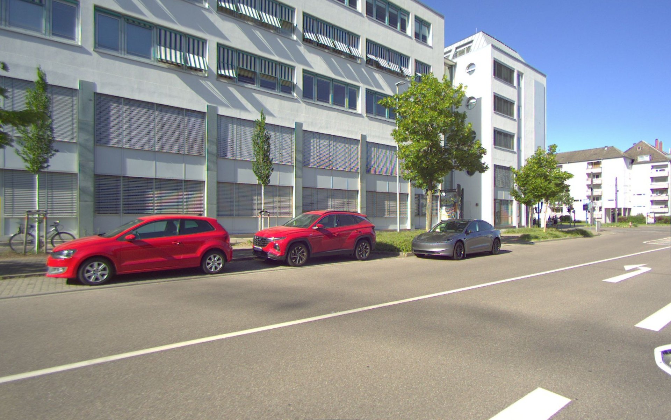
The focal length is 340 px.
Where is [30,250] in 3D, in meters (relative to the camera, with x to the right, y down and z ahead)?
(-9.92, 1.19, 11.10)

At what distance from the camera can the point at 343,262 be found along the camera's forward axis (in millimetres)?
11241

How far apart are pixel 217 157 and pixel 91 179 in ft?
18.9

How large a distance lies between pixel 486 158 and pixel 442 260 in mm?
27964

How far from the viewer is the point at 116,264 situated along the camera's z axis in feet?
24.7

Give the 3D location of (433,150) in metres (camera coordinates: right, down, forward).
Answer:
(4.78, -2.98, 17.27)

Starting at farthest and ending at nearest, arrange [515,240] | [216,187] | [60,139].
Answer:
[515,240] → [216,187] → [60,139]

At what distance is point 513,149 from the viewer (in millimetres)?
39044

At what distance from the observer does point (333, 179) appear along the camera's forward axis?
23.6 metres

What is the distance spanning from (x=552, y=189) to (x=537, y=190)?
0.92 metres

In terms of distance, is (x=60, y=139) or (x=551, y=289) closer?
(x=551, y=289)

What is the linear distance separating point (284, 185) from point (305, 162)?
206 cm

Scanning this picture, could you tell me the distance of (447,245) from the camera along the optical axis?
1208 cm

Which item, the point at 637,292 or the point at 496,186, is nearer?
the point at 637,292

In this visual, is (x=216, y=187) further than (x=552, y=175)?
No

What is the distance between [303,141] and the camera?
2211cm

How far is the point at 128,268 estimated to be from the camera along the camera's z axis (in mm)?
7651

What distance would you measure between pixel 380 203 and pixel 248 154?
11.1m

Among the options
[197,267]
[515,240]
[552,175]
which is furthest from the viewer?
[552,175]

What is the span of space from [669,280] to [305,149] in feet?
58.9

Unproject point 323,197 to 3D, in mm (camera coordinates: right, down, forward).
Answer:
(-960, -962, 23257)

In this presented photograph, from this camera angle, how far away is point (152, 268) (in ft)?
26.4

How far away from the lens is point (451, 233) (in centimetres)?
1239
